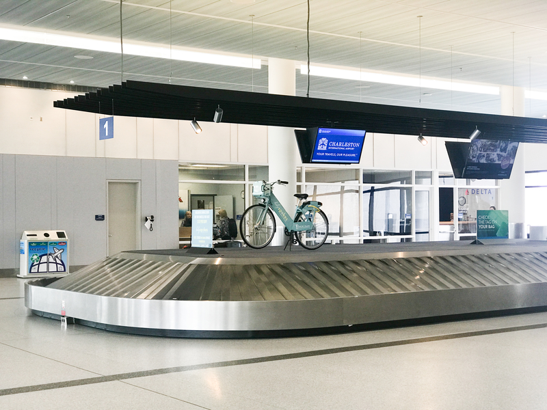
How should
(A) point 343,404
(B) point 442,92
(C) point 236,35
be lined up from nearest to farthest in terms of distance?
(A) point 343,404
(C) point 236,35
(B) point 442,92

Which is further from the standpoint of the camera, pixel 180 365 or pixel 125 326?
pixel 125 326

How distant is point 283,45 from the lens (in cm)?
1220

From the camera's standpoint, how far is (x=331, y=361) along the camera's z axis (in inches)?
226

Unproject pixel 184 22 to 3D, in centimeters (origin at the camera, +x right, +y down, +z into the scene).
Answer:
(-151, -311, 1052)

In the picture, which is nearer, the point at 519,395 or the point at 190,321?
the point at 519,395

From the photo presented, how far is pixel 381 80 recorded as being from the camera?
14.9m

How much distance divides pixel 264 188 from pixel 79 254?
7.82 meters

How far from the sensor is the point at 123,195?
16.2 m

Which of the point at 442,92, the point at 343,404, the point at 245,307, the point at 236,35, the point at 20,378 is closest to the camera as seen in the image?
the point at 343,404

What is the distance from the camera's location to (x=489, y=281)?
862 cm

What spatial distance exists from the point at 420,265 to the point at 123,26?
6.47m

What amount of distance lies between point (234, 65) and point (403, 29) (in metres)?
3.76

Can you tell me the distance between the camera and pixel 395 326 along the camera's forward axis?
7.73 metres

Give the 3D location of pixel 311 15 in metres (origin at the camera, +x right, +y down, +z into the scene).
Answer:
(0.62, -3.12, 10.16)

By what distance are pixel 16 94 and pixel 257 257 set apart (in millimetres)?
9696

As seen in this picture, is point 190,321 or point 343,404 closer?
point 343,404

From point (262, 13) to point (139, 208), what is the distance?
7.80 metres

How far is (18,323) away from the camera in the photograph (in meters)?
7.92

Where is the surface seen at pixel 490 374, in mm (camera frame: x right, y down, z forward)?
(1828, 1425, 5199)

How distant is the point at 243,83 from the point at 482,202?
35.9ft

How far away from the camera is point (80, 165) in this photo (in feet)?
50.8

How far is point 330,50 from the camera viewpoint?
12641mm
